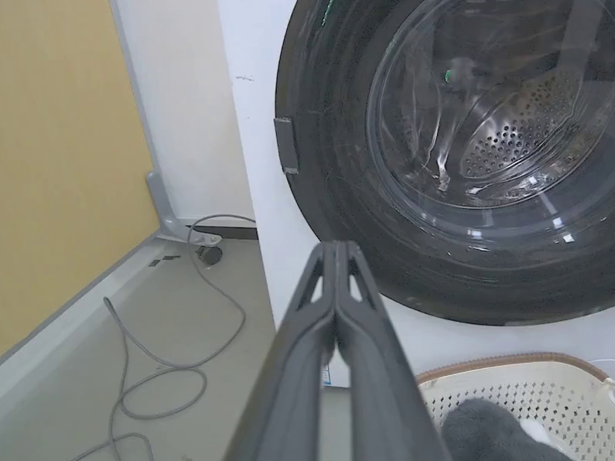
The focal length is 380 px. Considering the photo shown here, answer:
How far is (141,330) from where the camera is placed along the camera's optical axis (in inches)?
36.41

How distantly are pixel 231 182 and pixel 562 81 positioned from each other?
0.911m

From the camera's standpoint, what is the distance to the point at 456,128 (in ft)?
1.424

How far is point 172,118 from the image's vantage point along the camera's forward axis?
1.081 metres

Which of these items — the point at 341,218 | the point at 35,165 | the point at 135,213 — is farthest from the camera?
the point at 135,213

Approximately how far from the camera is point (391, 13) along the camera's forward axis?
353 mm

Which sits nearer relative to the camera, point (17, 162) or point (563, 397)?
point (563, 397)

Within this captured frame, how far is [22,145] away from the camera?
77.4 centimetres

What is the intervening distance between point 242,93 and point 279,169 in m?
0.096

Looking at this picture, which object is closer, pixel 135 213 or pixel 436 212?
pixel 436 212

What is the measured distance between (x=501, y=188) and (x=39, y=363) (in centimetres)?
98.2

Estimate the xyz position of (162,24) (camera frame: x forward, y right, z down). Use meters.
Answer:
(0.953, -0.355, -0.507)

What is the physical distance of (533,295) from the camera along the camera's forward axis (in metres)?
0.432

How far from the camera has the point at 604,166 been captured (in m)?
0.406

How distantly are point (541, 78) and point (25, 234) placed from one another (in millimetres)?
938

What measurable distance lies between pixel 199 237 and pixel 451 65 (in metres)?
0.950

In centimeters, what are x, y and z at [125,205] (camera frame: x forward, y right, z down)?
(105.8, -48.5, -6.7)

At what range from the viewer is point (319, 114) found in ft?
1.321

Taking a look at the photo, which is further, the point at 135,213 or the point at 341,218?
the point at 135,213

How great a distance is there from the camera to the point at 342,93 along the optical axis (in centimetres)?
39.3

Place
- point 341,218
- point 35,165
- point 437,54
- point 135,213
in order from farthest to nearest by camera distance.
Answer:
point 135,213, point 35,165, point 341,218, point 437,54

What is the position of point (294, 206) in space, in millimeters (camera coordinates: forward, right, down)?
(492, -17, -30)

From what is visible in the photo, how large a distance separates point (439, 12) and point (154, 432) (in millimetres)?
763
